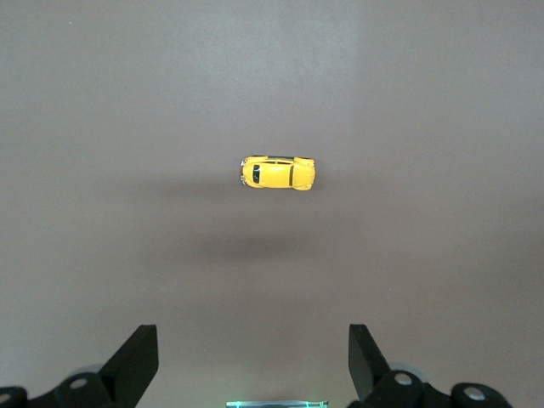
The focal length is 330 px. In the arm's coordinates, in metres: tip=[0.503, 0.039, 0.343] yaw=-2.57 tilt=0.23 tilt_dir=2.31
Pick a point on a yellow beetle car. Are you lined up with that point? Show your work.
Yellow beetle car: pixel (261, 172)
Spot straight below the gripper: (257, 181)
Offset right in the image ~ 0.006 m
Offset up in the image ~ 0.013 m
Image right, in the arm's axes = (cos(yaw), sin(yaw)) = (cos(-2.57), sin(-2.57)) = (-0.841, -0.541)
Image up, in the arm's axes = (-sin(yaw), cos(yaw)) = (0.541, -0.841)
Move = offset right * image right + offset up * image up = 0.006 * (-0.841, -0.541) + 0.013 * (0.541, -0.841) = (0.002, -0.014) m
New position = tip + move = (0.503, 0.039) + (0.002, -0.014) = (0.505, 0.025) m
Distance to move = sqrt(0.002**2 + (-0.014)**2) = 0.014 m
Lined up (within 0.02 m)? 0.014 < 0.02, so yes
